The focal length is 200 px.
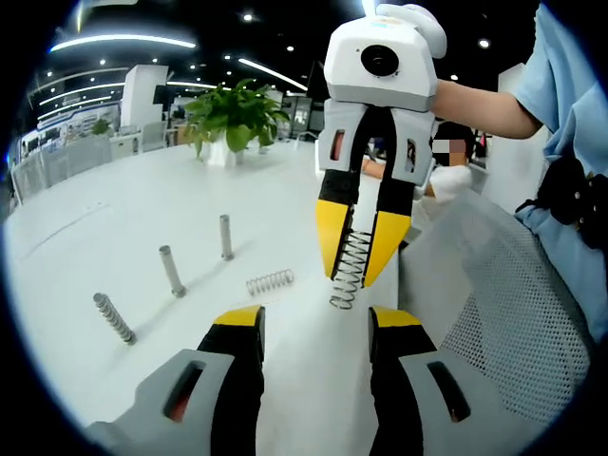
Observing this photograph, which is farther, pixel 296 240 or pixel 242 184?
pixel 242 184

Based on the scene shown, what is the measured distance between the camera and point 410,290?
0.762 ft

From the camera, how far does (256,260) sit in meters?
0.248

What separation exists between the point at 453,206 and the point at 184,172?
0.683 meters

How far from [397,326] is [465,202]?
24.7 centimetres

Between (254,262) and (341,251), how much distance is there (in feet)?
0.502

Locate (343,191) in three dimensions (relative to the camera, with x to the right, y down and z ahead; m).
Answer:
(0.020, -0.019, 0.127)

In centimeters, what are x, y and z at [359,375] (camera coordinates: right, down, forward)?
(4.0, 13.1, 13.1)

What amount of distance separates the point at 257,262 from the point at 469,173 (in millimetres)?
1003

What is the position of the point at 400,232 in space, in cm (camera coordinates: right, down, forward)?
(5.3, 0.6, 11.2)

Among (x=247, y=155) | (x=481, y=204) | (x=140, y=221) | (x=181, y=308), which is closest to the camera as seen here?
(x=181, y=308)

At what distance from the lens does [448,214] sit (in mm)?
257

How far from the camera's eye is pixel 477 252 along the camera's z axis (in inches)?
6.90

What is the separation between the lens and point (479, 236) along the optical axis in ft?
0.600

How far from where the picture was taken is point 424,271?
0.237 meters

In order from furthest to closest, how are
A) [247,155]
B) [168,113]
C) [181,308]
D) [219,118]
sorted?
[168,113], [247,155], [219,118], [181,308]

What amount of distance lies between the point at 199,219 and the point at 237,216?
70 mm

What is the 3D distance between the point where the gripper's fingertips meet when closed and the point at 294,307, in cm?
8.6

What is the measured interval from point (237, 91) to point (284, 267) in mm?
542

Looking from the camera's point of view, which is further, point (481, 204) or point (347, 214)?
point (481, 204)

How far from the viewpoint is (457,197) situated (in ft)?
0.844

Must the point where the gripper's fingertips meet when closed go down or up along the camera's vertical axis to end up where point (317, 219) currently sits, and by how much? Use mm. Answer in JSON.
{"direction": "up", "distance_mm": 60}

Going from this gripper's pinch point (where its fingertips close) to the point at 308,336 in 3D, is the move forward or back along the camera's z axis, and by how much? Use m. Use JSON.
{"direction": "forward", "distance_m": 0.048}

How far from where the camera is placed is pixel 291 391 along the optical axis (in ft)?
0.369

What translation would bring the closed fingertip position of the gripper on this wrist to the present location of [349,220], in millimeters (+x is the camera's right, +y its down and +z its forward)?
(20, -59, 11)

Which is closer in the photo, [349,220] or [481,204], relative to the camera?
[349,220]

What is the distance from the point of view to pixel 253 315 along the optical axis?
0.306 ft
